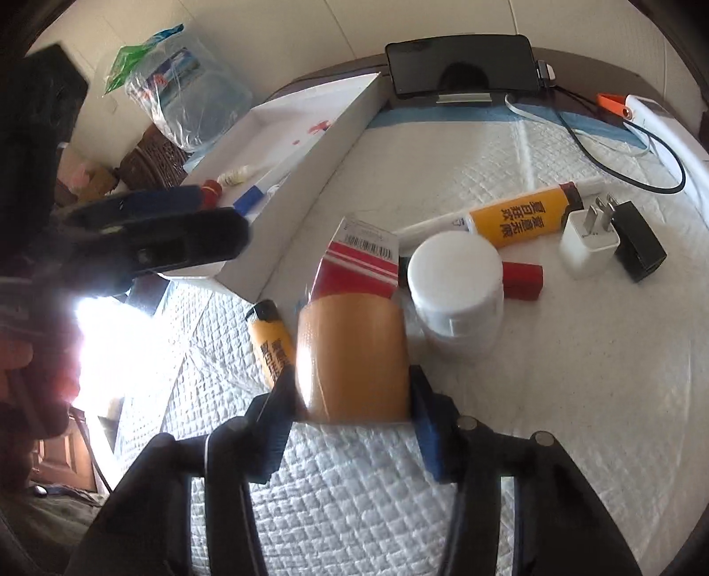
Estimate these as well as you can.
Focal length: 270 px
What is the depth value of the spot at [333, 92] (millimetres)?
about 290 mm
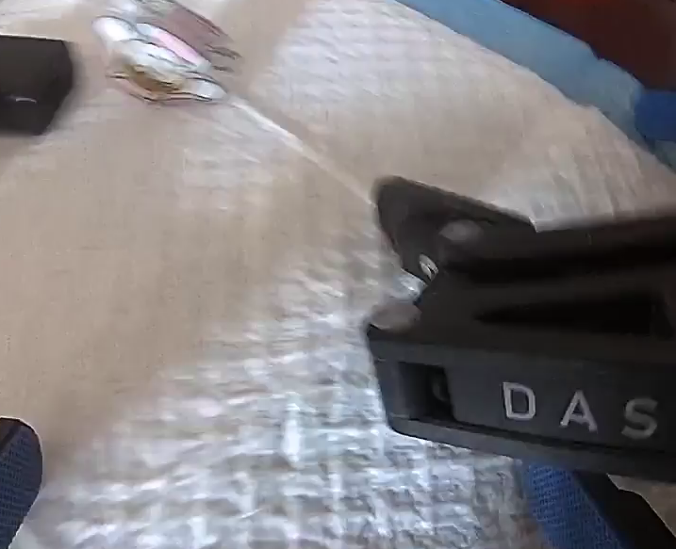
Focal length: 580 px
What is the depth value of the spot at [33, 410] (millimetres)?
about 106 mm
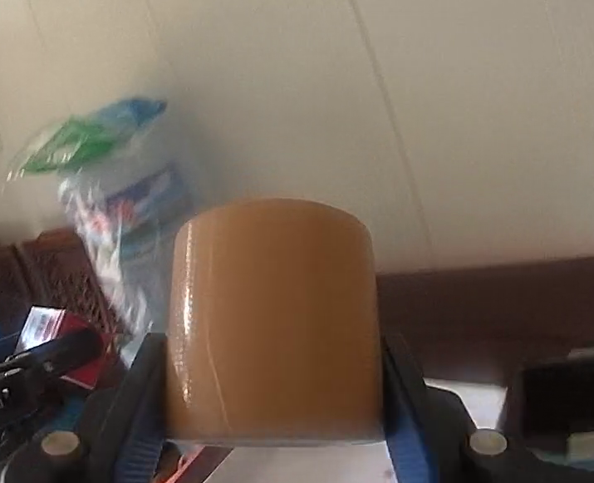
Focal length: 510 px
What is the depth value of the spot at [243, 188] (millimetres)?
about 959 mm
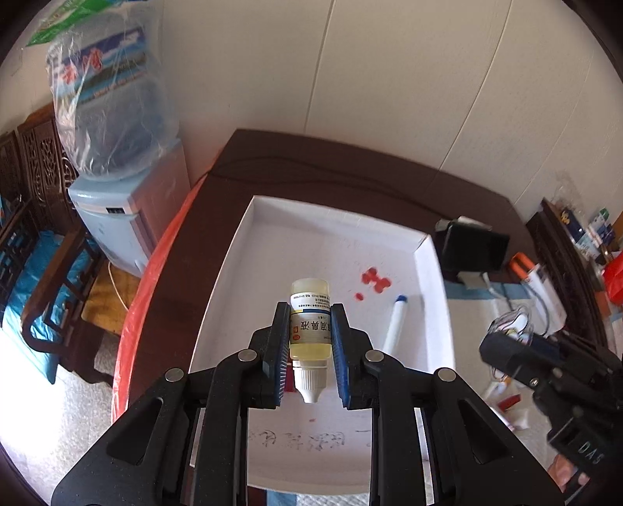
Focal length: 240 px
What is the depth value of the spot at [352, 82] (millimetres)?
about 425 mm
